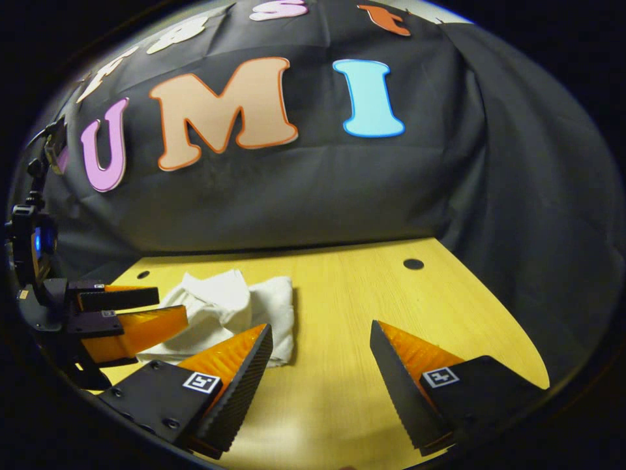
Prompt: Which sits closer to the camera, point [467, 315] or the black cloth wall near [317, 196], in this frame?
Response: Point [467, 315]

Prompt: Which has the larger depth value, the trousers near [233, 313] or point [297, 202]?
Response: Point [297, 202]

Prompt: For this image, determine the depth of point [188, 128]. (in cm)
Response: Approximately 39.5 cm

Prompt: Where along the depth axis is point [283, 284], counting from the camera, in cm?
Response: Approximately 42.3 cm

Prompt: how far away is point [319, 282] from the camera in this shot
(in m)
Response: Approximately 0.475 m

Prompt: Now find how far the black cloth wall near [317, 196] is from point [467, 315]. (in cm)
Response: Approximately 46.5 cm

